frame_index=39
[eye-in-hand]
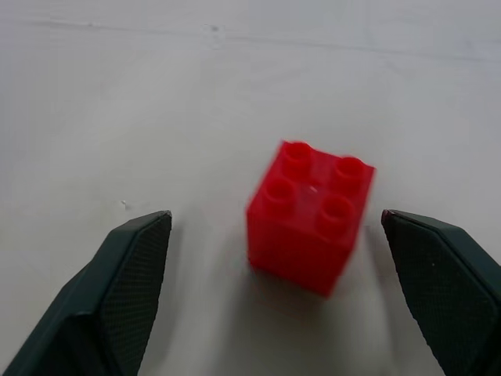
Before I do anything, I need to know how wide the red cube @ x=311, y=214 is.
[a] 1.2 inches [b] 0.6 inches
a
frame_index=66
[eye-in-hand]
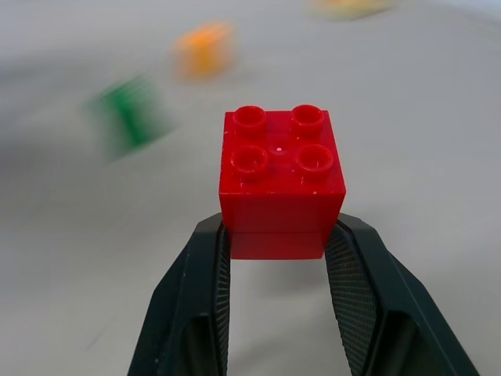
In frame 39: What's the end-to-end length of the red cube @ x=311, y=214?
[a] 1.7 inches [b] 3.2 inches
a
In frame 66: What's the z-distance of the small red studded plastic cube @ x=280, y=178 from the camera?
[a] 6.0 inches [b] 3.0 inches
b
